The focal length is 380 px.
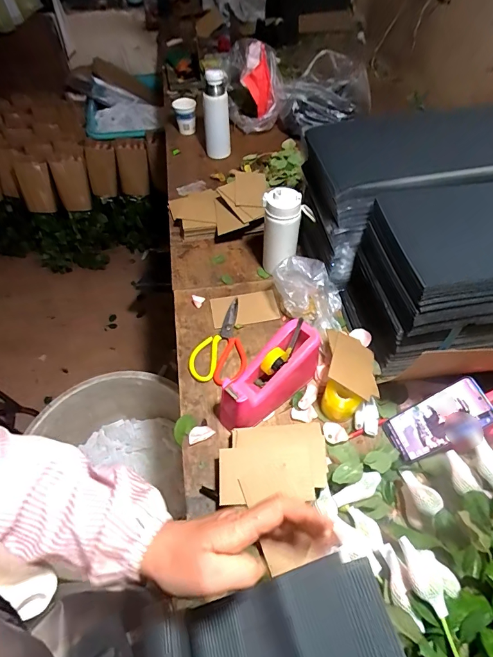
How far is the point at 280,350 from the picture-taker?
25.05 inches

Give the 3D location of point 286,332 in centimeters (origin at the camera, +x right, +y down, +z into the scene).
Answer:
(6.9, 0.6, 65.1)

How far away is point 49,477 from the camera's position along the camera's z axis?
349 mm

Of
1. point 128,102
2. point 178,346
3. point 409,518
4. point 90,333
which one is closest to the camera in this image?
point 409,518

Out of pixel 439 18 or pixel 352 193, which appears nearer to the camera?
pixel 352 193

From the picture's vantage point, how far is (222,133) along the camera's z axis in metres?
1.15

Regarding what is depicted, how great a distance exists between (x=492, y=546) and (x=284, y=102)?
123.6cm

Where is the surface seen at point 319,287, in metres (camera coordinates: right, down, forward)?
(0.143, -0.080, 0.739)

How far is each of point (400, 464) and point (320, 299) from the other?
1.092ft

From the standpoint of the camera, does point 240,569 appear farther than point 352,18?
No

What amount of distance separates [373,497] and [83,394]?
0.95 meters

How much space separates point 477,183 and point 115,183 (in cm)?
196.8

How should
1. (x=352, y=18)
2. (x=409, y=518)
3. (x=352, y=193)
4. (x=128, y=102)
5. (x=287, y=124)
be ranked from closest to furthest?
1. (x=409, y=518)
2. (x=352, y=193)
3. (x=287, y=124)
4. (x=352, y=18)
5. (x=128, y=102)

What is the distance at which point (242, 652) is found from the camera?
1.192 feet

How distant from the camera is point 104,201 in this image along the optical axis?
1.83 m

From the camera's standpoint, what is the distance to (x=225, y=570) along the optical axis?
29.7 centimetres

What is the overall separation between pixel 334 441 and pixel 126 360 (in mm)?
1269

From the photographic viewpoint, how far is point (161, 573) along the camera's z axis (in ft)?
1.01

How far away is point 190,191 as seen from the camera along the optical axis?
3.542 feet

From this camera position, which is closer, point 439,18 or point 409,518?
point 409,518

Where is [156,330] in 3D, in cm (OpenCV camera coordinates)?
(-41.4, 1.0, 174.3)

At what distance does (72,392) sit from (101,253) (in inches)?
41.09

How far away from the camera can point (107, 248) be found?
6.526 feet
